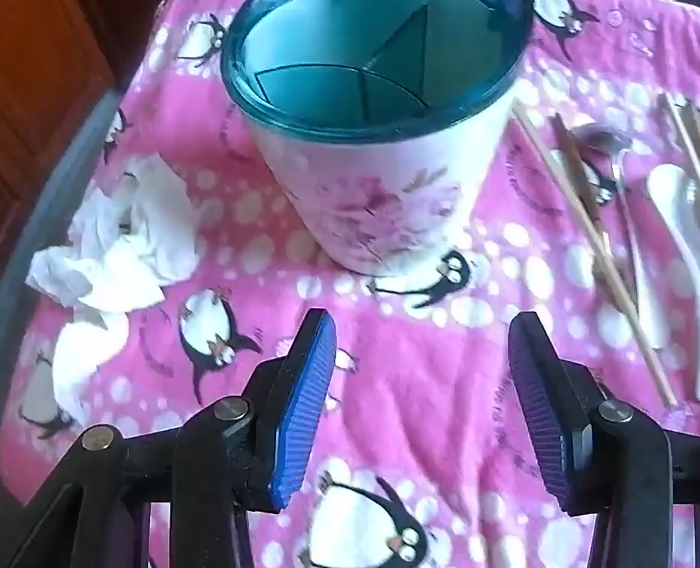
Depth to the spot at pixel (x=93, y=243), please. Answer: 24.7 centimetres
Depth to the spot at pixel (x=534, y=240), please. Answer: 23.2 centimetres
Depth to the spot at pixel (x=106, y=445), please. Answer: 7.5 centimetres
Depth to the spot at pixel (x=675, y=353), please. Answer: 18.9 centimetres
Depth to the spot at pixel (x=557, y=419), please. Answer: 7.6 centimetres
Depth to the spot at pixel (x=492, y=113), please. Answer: 14.4 centimetres
